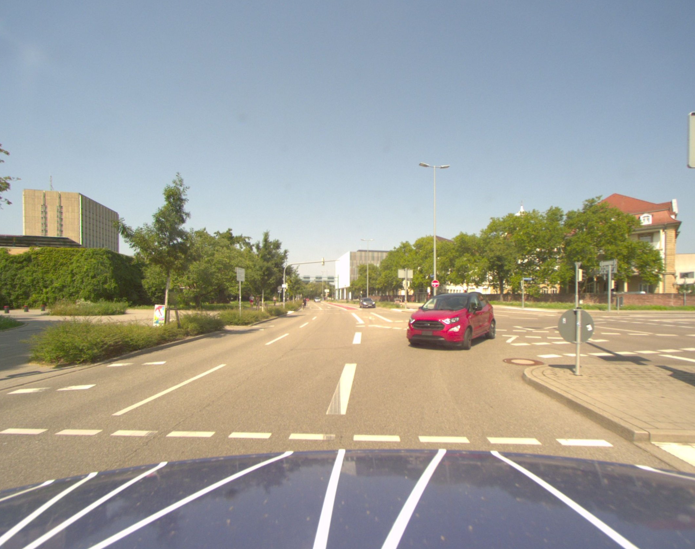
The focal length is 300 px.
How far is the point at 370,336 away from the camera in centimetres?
1261

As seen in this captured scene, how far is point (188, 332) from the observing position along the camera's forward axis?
11151 mm

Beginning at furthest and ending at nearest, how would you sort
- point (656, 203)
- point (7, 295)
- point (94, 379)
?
point (656, 203)
point (7, 295)
point (94, 379)

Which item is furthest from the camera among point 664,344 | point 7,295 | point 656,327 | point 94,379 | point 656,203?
point 656,203

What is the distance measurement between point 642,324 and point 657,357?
10211 millimetres

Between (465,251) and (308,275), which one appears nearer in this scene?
(465,251)

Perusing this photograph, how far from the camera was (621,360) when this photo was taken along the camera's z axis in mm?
7319

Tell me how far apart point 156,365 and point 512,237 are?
207ft

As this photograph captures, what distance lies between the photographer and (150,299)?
32709mm

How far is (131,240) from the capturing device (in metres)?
9.98

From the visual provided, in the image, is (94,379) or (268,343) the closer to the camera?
(94,379)

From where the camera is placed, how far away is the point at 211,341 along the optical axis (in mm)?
11451

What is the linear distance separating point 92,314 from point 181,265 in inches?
573

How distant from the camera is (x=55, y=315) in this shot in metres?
19.0

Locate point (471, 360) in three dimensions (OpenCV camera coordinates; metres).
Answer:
(3.14, 2.21, 7.47)

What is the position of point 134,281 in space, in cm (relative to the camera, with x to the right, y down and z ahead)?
(-2361, 82, 3238)

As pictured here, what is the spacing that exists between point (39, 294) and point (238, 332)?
26149mm

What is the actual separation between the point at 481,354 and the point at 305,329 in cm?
939

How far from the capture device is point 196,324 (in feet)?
39.6

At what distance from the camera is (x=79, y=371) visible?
6.71 meters

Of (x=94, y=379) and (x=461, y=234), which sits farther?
(x=461, y=234)

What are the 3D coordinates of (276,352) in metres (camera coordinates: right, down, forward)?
(-2.19, 2.40, 8.81)

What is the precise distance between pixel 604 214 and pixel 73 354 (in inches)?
2633
